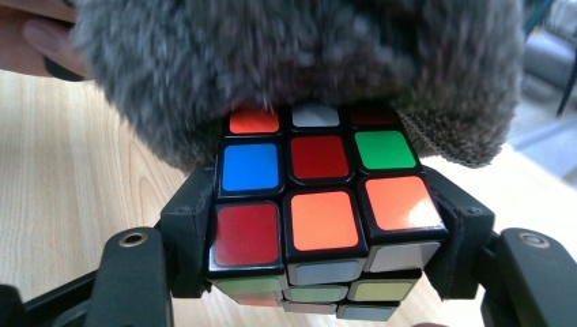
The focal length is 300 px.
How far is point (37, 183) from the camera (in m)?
0.220
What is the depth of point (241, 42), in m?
0.080
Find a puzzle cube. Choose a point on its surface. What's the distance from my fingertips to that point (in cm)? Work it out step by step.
Where the fingertips would meet: pixel (311, 180), depth ≈ 11.2 cm
Puzzle cube: pixel (320, 205), depth ≈ 7.6 cm
Forward = object depth − fingertip depth = 7.6 − 11.2 = -3.6 cm
Right of the fingertips ≈ 0.0 cm
Down from the fingertips ≈ 0.4 cm
Total distance = √(forward² + right² + down²) = √((-3.6)² + 0.0² + 0.4²) = 3.6 cm
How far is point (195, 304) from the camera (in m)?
0.180
